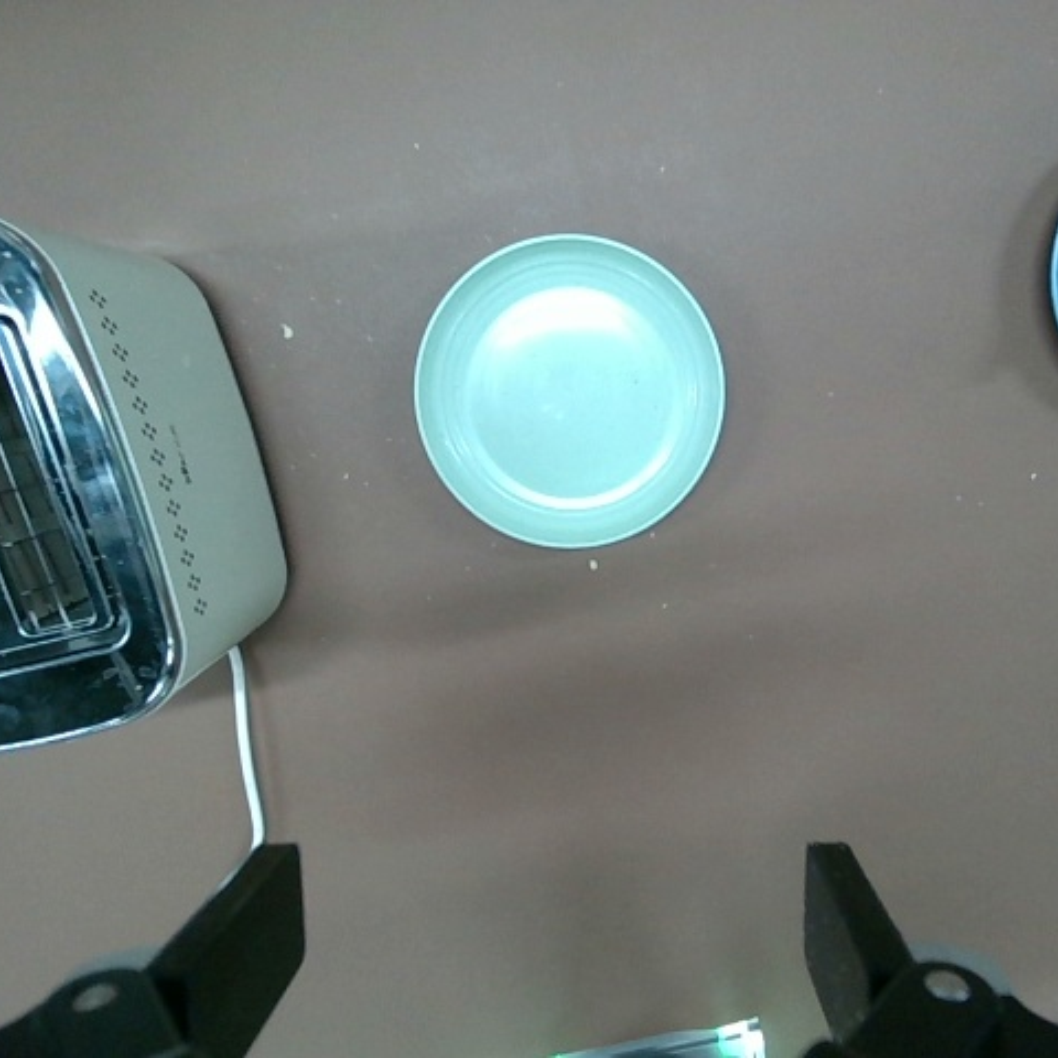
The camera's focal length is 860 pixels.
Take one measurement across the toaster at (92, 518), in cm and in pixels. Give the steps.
Real size: about 24.6 cm
Opposite edges: (92, 243), (92, 730)
Size in pixels = 730 - 243 = 487 px
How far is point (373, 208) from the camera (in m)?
0.54
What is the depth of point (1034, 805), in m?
0.65
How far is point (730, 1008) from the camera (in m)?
0.67
